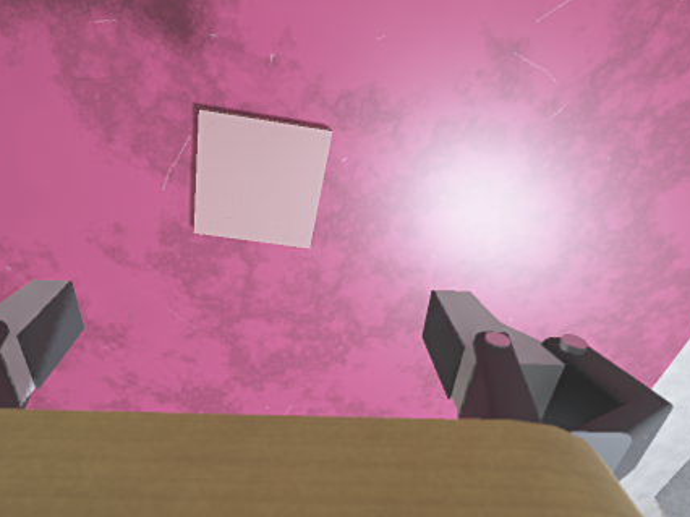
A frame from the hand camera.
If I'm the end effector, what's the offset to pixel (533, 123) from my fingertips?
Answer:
5.3 inches right, 0.9 inches up and 5.6 inches forward
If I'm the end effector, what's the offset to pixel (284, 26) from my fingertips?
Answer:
0.2 inches right, 2.6 inches up and 5.4 inches forward
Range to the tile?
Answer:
8.9 inches
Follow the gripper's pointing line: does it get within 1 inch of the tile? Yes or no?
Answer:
yes
